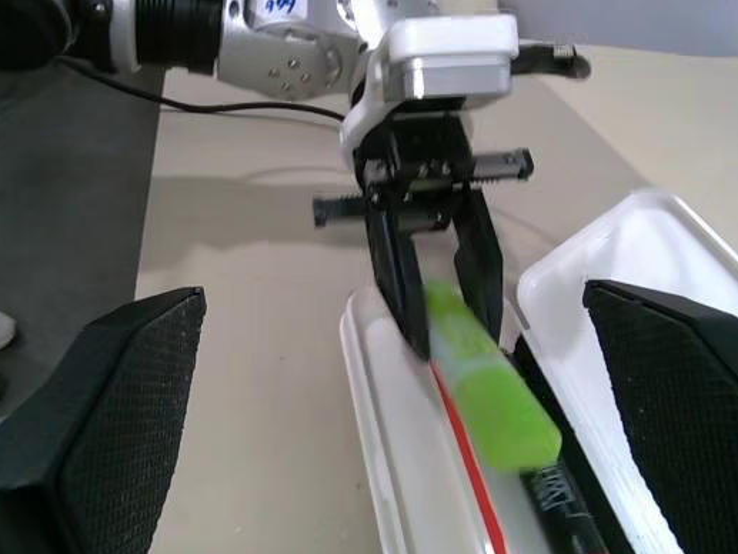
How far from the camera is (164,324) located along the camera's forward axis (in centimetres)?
8.2

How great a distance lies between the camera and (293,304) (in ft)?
0.941

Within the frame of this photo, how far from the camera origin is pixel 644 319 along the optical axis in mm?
86

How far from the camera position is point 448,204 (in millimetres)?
259

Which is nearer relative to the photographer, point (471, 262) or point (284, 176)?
point (471, 262)

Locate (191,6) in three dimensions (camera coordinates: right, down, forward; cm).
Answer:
(-8.3, -12.7, 25.3)

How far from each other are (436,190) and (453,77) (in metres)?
0.068

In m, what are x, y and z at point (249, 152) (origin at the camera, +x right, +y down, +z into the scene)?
(-0.084, -0.087, 0.384)

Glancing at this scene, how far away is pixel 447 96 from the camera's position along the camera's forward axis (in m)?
0.192

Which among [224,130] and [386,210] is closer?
[386,210]

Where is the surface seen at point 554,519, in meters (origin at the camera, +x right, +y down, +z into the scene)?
(0.071, 0.093, 0.219)

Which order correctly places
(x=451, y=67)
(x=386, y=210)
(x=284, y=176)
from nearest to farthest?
(x=451, y=67) < (x=386, y=210) < (x=284, y=176)

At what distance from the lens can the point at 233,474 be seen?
0.219 m

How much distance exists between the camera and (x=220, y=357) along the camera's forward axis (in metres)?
0.257

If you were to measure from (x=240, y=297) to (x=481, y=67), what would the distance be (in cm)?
16.5

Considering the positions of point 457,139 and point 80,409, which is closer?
point 80,409

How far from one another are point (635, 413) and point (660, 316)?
0.017m

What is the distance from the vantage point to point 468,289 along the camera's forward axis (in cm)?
25.3

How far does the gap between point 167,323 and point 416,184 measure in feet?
0.560

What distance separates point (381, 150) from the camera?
9.66 inches

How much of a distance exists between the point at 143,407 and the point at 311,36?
0.226 meters

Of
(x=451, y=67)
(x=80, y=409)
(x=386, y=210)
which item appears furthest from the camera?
(x=386, y=210)

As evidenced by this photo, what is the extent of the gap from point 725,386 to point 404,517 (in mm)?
171
